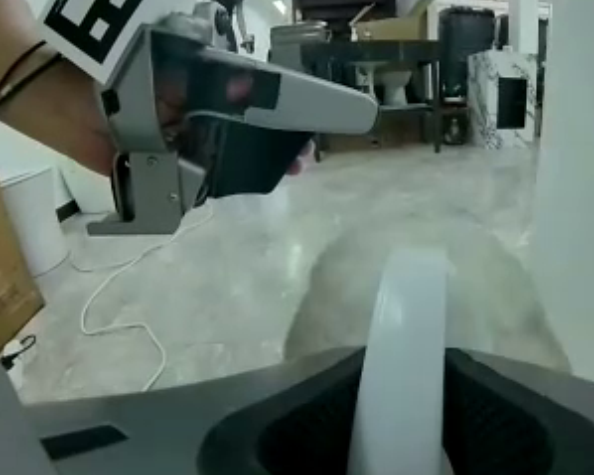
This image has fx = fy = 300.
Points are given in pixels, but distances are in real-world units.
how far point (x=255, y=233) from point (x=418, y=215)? 0.66 m
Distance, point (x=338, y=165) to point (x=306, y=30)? 1.44 m
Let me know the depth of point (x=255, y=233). 1.27 m
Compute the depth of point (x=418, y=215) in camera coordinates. 1.13 m
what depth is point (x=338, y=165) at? 2.09 m
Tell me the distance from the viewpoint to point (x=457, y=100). 2.44 m
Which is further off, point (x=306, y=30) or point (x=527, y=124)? point (x=306, y=30)
